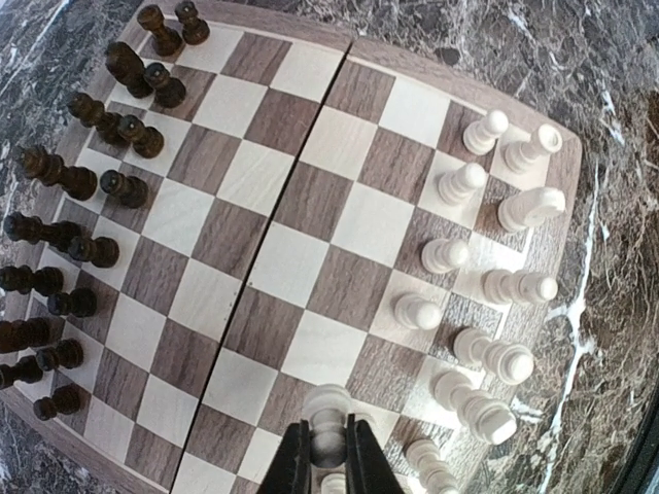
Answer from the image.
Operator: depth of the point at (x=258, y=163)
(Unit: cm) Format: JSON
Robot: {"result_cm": 16.0}
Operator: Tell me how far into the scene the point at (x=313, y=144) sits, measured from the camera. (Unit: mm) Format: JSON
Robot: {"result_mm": 160}
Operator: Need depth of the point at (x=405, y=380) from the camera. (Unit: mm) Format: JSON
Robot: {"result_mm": 150}
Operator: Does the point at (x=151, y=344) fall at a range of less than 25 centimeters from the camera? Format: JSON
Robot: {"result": true}
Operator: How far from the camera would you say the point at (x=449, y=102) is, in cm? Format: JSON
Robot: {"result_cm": 16.1}
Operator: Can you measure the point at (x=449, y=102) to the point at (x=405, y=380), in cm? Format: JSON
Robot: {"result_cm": 13.7}
